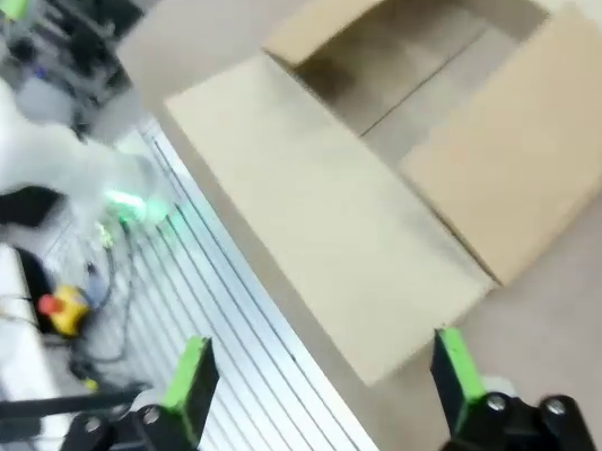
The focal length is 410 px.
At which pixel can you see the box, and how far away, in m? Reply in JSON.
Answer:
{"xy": [429, 140], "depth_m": 0.302}

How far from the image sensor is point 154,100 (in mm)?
636

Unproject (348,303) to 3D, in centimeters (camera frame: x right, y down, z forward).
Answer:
(3.5, 5.8, 30.0)

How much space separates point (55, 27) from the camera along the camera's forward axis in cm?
182.4

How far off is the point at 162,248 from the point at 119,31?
5.645ft

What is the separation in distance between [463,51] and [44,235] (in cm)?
239.7

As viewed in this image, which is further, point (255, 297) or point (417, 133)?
point (255, 297)

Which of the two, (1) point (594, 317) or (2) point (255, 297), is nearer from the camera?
(1) point (594, 317)

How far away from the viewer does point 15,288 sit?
29.26 inches

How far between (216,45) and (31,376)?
0.721 m

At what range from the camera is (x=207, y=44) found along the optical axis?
2.031 ft

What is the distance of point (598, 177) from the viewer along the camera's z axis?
27.1 centimetres

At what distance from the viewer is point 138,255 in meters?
0.755

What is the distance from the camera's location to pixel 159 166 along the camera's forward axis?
76.9cm

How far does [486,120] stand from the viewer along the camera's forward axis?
0.292 metres

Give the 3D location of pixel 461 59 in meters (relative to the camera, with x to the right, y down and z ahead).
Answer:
(0.194, -0.203, 0.445)

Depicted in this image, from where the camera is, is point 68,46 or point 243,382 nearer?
point 243,382

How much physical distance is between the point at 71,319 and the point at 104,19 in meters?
1.961
